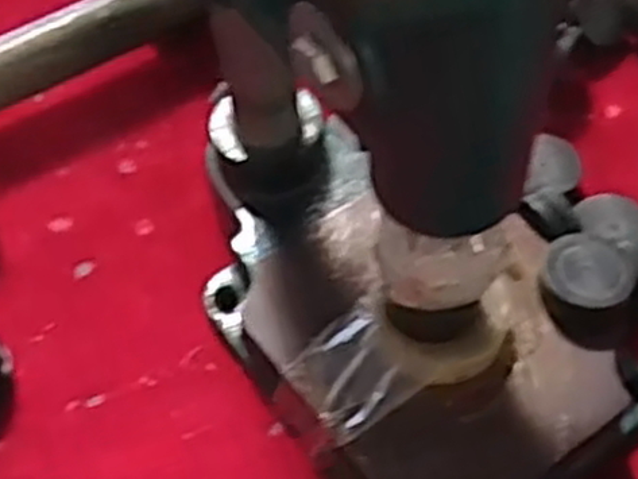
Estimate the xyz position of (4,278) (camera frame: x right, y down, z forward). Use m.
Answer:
(-0.133, 0.017, 0.422)

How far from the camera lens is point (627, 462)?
367 mm

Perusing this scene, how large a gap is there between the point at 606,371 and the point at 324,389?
10.0 cm

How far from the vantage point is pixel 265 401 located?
384mm

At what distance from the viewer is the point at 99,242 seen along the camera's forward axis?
0.43m

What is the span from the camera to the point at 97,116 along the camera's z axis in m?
0.47

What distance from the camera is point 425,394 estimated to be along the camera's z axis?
1.154 ft

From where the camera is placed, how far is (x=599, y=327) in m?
0.37

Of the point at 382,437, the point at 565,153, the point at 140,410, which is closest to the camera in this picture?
the point at 382,437

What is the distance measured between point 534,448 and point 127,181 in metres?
0.21

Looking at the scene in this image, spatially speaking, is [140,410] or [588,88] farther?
[588,88]

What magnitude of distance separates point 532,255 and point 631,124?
0.11 meters

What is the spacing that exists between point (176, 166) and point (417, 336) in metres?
0.15

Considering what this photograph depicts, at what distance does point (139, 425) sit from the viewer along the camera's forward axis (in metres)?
0.38

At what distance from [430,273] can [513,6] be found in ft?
0.34

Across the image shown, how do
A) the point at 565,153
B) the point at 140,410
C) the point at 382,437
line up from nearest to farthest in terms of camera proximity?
1. the point at 382,437
2. the point at 140,410
3. the point at 565,153

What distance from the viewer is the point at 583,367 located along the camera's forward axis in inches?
14.09

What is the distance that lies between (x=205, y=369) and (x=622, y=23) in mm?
256

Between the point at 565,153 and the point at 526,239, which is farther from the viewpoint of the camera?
the point at 565,153

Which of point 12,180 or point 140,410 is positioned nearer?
point 140,410

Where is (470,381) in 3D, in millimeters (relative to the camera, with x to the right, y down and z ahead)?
(53, 50, 354)

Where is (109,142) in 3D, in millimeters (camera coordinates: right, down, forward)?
(-96, -45, 461)

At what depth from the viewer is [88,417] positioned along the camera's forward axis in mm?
386
